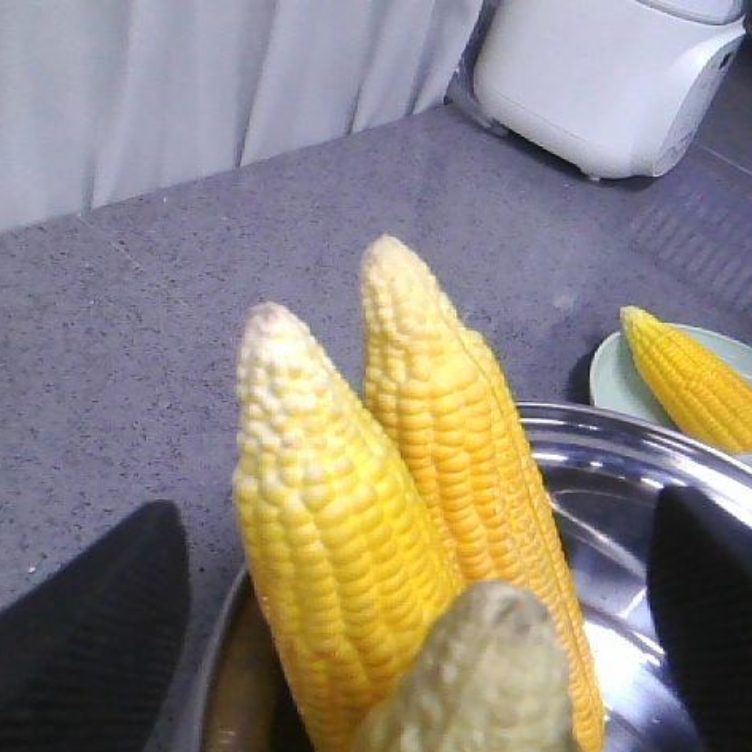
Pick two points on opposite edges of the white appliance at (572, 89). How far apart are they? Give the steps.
Real span ~ 22.0 cm
Endpoints: (474, 89), (716, 89)
Span in pixels = 716 - 474 = 242 px
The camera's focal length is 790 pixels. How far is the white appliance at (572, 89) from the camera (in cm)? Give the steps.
Depth = focal length * real span / span in pixels = 790 * 22.0 / 242 = 71.8 cm
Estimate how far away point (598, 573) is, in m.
0.297
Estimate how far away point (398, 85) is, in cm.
74.2
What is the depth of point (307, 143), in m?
0.684
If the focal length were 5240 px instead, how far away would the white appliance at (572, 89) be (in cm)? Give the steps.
Depth = focal length * real span / span in pixels = 5240 * 22.0 / 242 = 476.4 cm
